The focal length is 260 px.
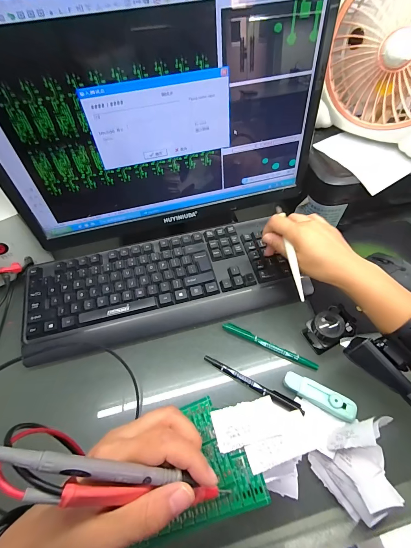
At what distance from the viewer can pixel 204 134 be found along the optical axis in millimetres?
359

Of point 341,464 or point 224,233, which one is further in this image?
point 224,233

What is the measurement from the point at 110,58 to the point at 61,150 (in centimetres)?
44.0

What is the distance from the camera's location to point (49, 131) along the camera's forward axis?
12.24 inches

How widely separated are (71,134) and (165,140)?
0.374ft

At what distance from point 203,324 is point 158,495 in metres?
0.248

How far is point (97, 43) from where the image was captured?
569 millimetres

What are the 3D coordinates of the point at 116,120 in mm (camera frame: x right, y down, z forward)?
(-108, -186, 320)

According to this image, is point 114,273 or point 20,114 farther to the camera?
point 114,273

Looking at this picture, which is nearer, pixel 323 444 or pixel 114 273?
pixel 323 444

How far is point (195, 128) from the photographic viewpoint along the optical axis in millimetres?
350

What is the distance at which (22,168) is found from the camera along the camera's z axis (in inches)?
13.15

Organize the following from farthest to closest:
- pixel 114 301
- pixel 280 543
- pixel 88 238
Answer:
1. pixel 88 238
2. pixel 114 301
3. pixel 280 543

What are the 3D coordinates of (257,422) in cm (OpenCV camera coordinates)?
(4.5, 12.8, 22.7)

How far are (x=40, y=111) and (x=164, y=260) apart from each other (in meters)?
0.238

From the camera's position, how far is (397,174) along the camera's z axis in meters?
0.412

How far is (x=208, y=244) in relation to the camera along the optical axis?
445mm

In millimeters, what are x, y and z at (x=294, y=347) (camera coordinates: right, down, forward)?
(131, 107, 387)

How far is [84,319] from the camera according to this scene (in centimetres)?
38.2

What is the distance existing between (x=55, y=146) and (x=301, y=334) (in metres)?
0.416

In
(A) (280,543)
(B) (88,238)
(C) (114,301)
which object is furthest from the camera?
(B) (88,238)

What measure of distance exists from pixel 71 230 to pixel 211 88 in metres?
0.280

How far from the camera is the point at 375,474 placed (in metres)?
0.271
